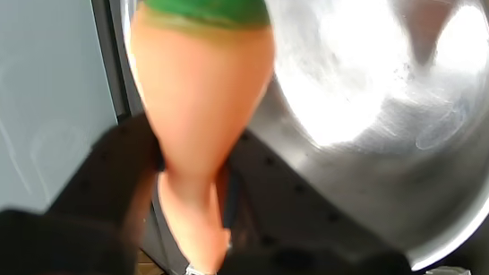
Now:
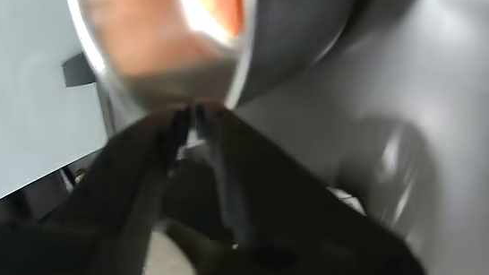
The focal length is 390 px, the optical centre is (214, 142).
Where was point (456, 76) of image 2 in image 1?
out of view
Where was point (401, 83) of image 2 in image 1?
out of view
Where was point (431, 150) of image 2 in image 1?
out of view
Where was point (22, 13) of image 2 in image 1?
[42, 93]
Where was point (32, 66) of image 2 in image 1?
[59, 152]
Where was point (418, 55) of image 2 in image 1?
out of view
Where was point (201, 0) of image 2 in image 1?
[304, 90]
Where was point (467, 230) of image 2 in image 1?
out of view
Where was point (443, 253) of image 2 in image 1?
out of view
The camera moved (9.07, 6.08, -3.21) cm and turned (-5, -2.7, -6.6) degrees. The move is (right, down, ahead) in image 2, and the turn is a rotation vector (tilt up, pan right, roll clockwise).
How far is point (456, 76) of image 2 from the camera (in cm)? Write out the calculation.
Same point in image 1: out of view, so can't triangulate
Depth ~ 16.8 cm
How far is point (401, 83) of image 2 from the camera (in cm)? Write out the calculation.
Same point in image 1: out of view, so can't triangulate
Depth ~ 20.1 cm
